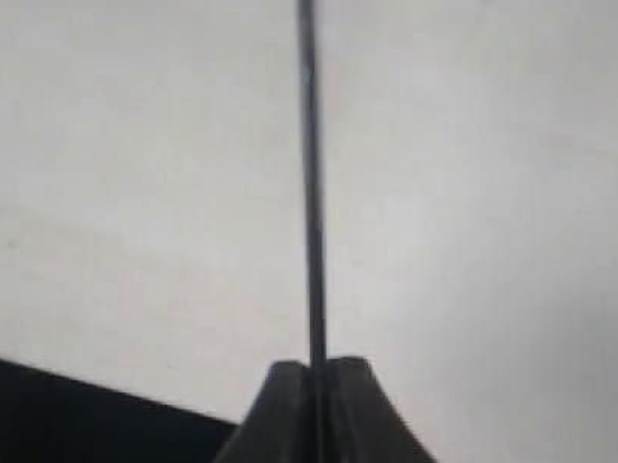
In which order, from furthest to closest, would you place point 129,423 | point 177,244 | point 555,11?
point 129,423
point 177,244
point 555,11

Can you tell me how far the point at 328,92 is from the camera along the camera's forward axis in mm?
154

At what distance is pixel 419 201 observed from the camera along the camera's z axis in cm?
16.5

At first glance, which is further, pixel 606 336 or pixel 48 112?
pixel 606 336

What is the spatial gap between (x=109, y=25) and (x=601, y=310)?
126 millimetres

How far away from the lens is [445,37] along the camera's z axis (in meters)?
0.148

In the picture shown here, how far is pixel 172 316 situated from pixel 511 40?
0.322 ft

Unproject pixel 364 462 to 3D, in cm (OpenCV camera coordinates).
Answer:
(0.6, 2.6, 8.5)

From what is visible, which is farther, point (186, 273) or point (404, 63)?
point (186, 273)

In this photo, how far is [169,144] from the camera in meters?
0.161

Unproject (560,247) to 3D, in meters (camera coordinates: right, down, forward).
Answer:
(0.056, 0.004, 0.169)

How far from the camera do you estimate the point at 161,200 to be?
16.7 cm

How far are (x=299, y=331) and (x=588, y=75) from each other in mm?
86

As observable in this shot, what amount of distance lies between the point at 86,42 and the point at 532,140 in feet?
0.307

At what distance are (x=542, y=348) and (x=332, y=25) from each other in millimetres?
92

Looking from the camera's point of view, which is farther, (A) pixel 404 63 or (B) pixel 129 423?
(B) pixel 129 423

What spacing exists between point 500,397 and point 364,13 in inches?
3.97

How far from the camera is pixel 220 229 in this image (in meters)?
0.170

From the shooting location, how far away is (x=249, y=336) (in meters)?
0.183

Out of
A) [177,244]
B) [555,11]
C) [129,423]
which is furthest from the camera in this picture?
[129,423]

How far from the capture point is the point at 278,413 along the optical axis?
0.097m

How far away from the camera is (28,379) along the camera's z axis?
0.632 ft

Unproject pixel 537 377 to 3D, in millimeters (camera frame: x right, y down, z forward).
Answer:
(56, 36, 186)
